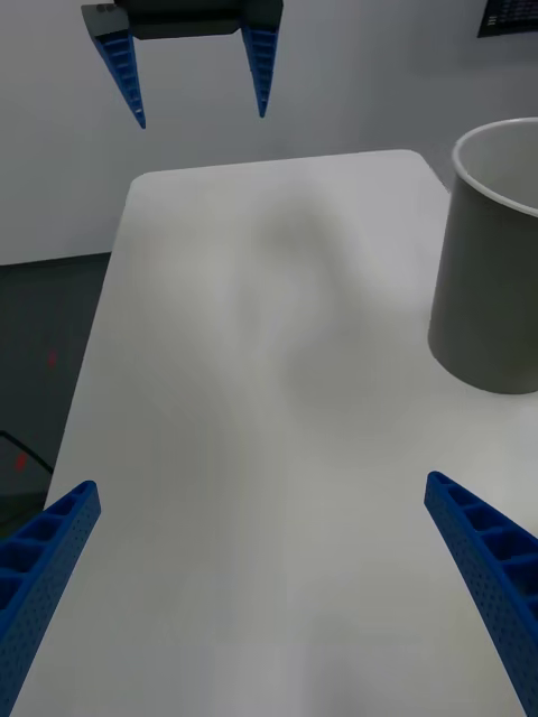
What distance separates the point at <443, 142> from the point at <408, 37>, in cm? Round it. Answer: around 44cm
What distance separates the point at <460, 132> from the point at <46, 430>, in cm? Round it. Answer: around 193cm
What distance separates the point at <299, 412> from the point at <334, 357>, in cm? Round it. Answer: around 9cm
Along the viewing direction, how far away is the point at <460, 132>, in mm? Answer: around 1776mm
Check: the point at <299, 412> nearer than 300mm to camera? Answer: no
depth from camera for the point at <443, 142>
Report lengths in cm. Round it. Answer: around 180cm
